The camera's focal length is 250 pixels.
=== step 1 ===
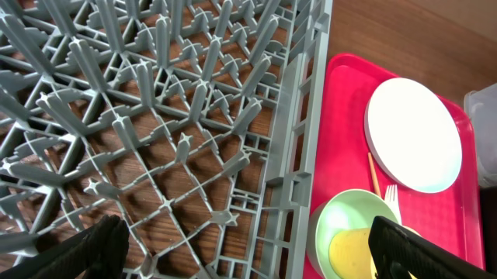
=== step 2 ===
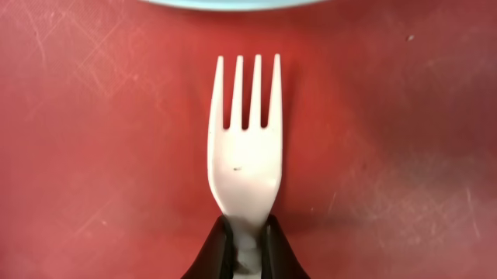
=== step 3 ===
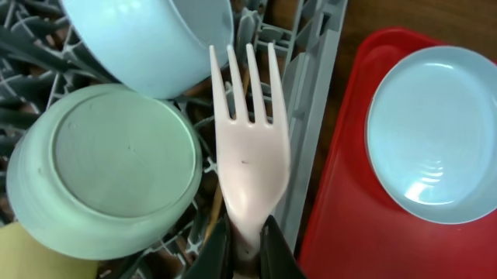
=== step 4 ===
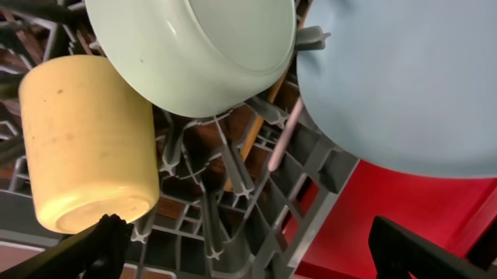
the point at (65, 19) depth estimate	17.2 cm.
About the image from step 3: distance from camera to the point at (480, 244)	28.3 cm.
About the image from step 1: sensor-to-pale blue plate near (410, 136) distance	40.0 cm.
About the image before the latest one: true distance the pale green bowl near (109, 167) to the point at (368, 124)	24.4 cm.
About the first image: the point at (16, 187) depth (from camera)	22.3 cm.
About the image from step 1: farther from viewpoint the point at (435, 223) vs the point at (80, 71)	The point at (435, 223).
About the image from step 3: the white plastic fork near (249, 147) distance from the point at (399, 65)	25.9 cm.
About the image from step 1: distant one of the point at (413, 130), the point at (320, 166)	The point at (413, 130).
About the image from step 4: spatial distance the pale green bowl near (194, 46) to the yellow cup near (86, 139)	7.0 cm.
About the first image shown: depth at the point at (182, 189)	27.7 cm.
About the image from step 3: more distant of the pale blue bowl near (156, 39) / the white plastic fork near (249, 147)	The pale blue bowl.
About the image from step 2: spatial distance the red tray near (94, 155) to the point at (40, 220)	3.8 cm.
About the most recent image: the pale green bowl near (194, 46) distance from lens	10.5 cm.
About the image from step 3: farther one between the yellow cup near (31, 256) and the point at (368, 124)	The point at (368, 124).
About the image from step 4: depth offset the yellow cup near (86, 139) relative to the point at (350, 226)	-20.0 cm.
